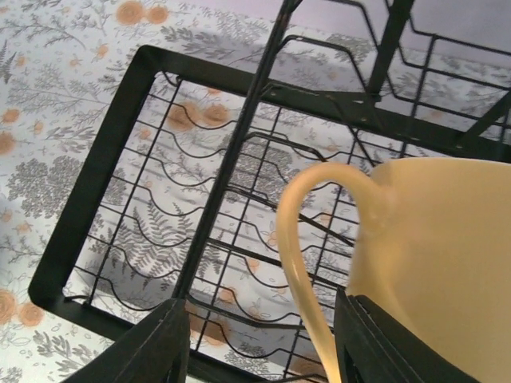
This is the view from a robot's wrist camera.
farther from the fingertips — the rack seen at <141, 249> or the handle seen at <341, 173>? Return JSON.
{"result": "rack"}
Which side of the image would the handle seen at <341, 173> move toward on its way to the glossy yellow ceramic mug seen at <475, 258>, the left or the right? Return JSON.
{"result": "right"}
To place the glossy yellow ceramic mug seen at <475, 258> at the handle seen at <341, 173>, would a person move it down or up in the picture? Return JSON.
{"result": "up"}
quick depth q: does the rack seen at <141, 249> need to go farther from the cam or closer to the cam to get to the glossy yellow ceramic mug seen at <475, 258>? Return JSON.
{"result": "closer"}
